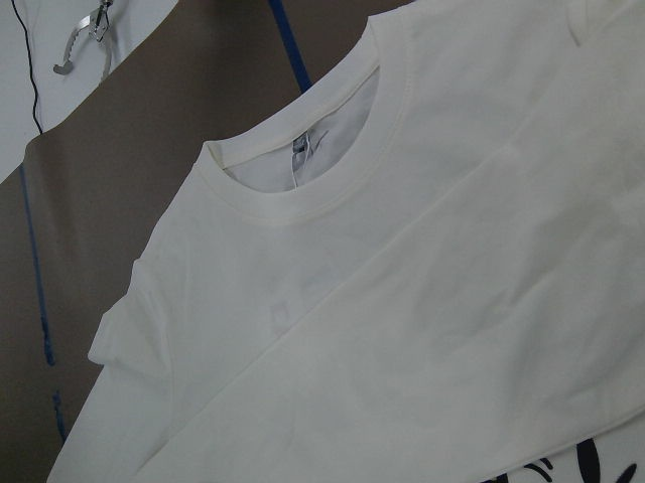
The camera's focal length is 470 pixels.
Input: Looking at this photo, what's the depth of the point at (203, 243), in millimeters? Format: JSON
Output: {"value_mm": 396}
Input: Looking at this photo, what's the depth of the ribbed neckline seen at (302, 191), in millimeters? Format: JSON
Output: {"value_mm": 346}
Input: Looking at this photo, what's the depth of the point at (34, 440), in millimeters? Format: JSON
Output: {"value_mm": 511}
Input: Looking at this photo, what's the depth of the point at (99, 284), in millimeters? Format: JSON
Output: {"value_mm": 470}
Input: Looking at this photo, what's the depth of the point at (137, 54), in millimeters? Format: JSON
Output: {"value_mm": 467}
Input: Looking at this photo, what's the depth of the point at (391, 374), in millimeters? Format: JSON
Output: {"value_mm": 295}
